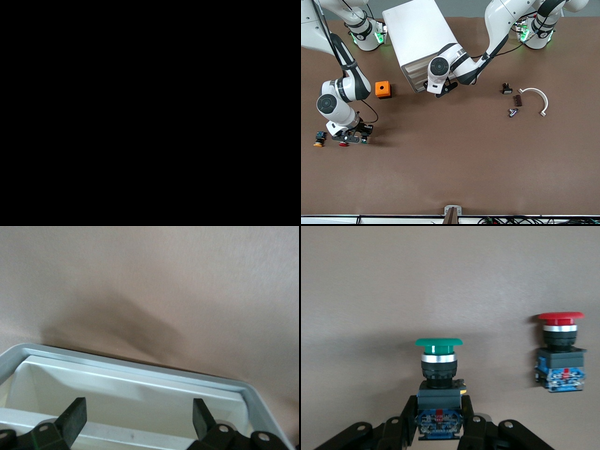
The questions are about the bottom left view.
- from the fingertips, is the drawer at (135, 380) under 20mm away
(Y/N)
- N
